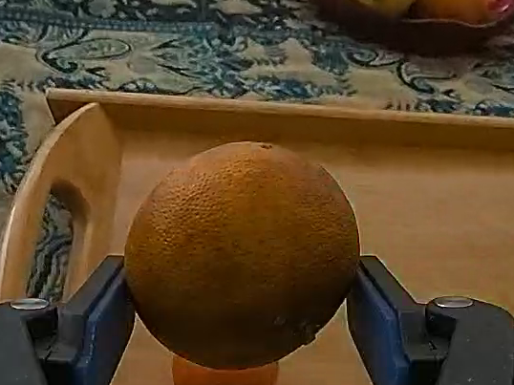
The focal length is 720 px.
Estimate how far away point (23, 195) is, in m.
0.262
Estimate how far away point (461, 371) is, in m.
0.081
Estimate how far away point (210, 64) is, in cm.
45.2
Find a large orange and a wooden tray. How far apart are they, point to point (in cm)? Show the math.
Large orange: at (241, 254), depth ≈ 12.4 cm
Wooden tray: at (345, 117), depth ≈ 37.4 cm
Offset in the image plane ≈ 5.6 cm
Depth offset = 37.4 − 12.4 = 25.0 cm
Straight-line distance = √(offset in the image plane² + depth offset²) = √(5.6² + 25.0²) = 25.6 cm
